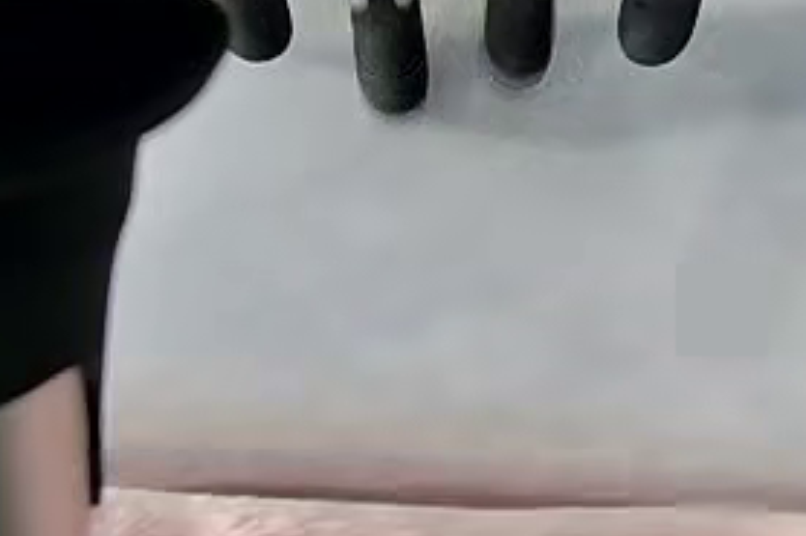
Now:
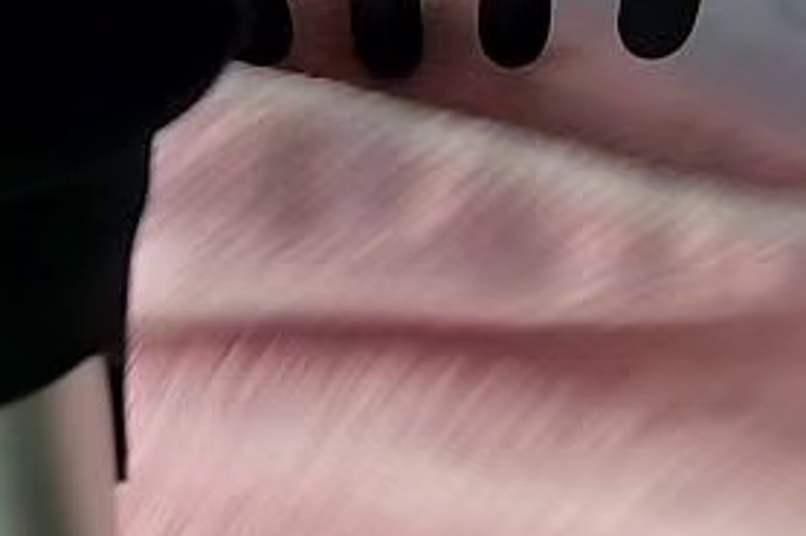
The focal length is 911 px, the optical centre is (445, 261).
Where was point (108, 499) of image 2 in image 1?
on the gripper
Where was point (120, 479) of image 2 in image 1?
on the gripper
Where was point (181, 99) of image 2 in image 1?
on the gripper
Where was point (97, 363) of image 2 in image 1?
on the gripper
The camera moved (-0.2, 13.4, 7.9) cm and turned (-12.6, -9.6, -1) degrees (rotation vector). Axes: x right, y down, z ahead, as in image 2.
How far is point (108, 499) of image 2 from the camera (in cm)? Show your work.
In image 1: it moves with the camera, so can't triangulate
Depth by eye ≈ 8.2 cm
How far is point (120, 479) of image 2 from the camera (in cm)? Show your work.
In image 1: it moves with the camera, so can't triangulate
Depth by eye ≈ 8.9 cm
